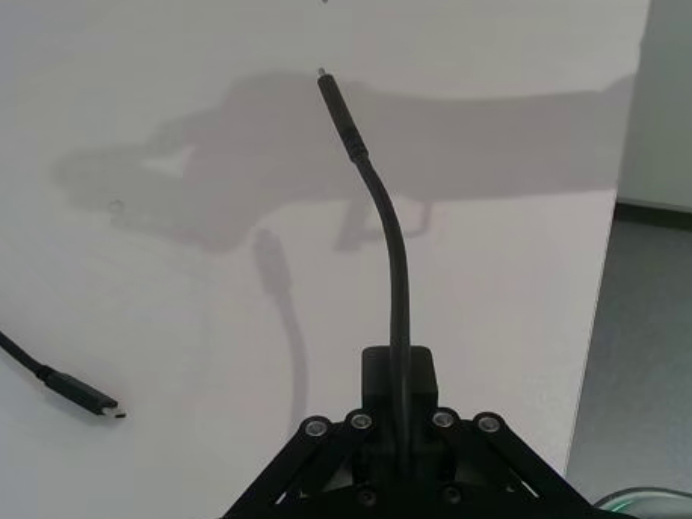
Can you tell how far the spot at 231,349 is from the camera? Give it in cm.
~25.9 centimeters

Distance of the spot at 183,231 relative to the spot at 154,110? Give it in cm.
~9.0 centimeters

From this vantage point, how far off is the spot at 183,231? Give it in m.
~0.295 meters

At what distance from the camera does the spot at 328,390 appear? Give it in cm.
~24.4 centimeters

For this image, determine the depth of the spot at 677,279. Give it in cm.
~134.8 centimeters

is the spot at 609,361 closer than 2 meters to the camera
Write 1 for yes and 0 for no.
1

